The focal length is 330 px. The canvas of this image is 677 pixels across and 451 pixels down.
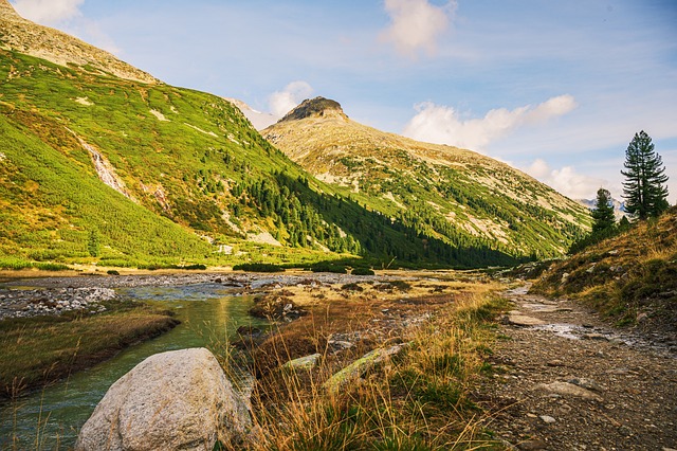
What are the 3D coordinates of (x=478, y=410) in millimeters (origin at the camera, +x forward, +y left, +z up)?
(4539, -1910, -2516)

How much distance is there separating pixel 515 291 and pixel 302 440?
28.8 m

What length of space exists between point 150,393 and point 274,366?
13.0 ft

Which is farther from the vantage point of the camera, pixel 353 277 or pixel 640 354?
pixel 353 277

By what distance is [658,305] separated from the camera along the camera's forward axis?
9742 mm

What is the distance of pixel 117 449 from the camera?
5.04 meters

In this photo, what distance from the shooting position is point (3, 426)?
7.37 meters

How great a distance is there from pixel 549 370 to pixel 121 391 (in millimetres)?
7638

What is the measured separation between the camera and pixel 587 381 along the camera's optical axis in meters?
5.30

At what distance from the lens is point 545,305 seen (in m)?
16.6

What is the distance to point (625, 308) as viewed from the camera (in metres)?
10.9

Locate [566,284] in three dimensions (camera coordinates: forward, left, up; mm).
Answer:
(20453, -14000, -3605)

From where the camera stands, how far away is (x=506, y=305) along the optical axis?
16.2m

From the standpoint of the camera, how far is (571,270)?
22.5 meters

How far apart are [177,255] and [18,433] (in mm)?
70176

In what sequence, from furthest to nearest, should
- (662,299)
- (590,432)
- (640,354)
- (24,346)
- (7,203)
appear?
(7,203) > (24,346) > (662,299) > (640,354) > (590,432)

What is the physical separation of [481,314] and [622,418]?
8.77 metres

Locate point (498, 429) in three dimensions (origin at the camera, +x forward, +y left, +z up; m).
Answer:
(4.05, -1.95, -2.48)

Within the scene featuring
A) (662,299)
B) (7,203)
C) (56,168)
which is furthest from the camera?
(56,168)

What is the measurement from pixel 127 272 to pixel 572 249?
71.5m

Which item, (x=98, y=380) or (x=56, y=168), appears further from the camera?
(x=56, y=168)

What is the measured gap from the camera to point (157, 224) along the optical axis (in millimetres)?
79062

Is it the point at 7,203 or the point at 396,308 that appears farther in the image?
the point at 7,203
